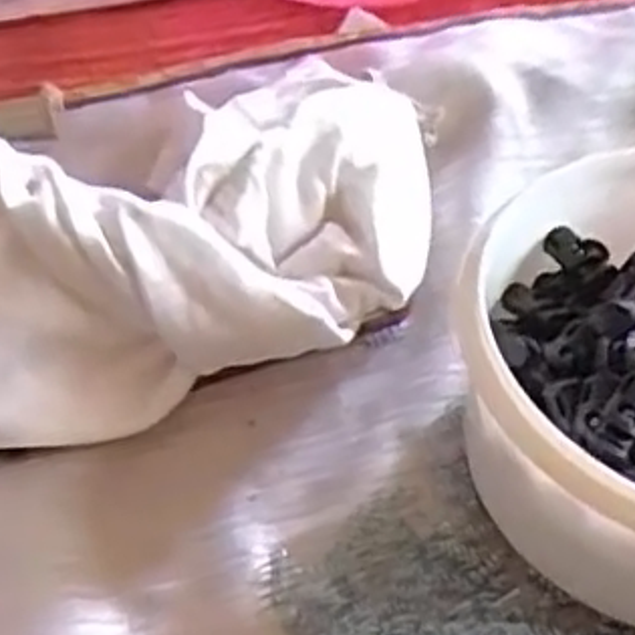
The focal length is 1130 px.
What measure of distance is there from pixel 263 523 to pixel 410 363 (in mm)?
84

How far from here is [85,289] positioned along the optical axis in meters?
0.373

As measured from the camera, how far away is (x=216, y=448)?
398 millimetres

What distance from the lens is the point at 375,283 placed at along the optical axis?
397 mm

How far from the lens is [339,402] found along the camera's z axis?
0.412 m

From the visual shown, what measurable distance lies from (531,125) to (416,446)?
167mm

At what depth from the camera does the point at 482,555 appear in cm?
36.6

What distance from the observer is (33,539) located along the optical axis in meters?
0.377

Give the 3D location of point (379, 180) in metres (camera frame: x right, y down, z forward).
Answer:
(0.023, -0.049, 0.412)

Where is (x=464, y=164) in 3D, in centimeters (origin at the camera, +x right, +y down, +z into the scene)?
(6.3, -6.5, 48.4)

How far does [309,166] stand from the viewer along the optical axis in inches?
16.02

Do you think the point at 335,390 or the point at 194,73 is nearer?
the point at 335,390

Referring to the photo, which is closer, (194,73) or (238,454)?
(238,454)

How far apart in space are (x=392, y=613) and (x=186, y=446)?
0.098 m

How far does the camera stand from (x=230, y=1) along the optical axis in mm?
571

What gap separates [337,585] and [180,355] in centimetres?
9.4

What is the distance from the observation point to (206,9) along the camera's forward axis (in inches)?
22.43

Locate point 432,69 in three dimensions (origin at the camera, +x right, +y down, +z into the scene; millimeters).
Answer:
(52, -111, 515)

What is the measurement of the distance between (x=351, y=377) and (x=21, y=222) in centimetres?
12.8

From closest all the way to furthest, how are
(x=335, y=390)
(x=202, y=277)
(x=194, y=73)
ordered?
(x=202, y=277) < (x=335, y=390) < (x=194, y=73)

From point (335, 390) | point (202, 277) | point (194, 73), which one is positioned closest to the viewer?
point (202, 277)

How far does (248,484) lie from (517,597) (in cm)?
10.0
